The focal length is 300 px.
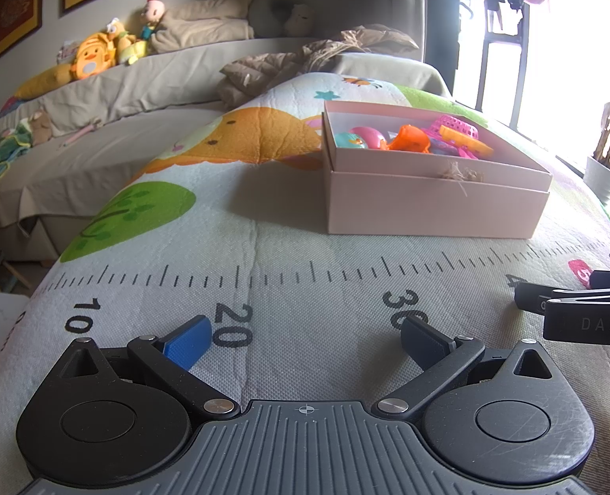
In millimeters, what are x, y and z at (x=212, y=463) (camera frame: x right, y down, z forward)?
(-17, 40, 42)

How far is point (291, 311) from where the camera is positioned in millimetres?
166

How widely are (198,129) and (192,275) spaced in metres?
0.339

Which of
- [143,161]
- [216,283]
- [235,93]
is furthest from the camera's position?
[235,93]

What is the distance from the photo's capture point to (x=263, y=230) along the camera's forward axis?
229mm

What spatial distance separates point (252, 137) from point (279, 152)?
0.198 feet

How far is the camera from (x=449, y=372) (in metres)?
0.069

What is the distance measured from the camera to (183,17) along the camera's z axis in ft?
3.192

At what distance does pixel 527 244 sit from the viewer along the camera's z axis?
0.215m

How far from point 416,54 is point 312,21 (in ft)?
1.921

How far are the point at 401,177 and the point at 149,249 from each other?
18.9 centimetres

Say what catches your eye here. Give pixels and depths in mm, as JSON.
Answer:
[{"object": "covered sofa", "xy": [119, 87], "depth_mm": 1040}, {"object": "pink ball", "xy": [366, 137], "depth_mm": 292}, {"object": "pink cardboard box", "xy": [435, 210], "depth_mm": 206}]

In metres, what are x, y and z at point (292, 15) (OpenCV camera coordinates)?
(-0.057, -1.052, 1.033)

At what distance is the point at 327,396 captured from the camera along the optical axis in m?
0.124

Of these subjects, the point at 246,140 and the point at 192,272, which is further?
the point at 246,140

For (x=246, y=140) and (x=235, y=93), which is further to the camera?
(x=235, y=93)

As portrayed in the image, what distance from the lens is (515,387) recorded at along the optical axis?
5.5 cm

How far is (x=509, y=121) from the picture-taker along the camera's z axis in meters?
2.259
